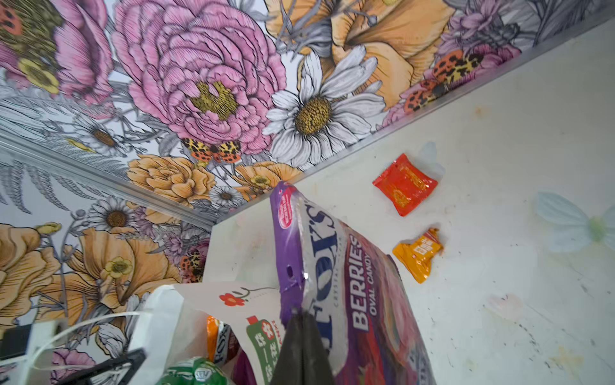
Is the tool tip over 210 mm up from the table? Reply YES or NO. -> YES
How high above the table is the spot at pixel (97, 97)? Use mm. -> ~462 mm
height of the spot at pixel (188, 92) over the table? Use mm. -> ~344 mm
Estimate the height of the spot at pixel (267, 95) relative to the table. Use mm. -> ~233 mm
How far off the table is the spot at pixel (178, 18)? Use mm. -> ~418 mm
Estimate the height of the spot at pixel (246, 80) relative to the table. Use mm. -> ~283 mm
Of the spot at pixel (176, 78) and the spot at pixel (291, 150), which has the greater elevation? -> the spot at pixel (176, 78)
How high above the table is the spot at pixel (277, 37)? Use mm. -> ~296 mm
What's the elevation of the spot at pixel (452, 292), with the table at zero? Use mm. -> ~0 mm
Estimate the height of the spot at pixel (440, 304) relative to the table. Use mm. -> ~0 mm
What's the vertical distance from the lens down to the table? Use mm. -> ~424 mm
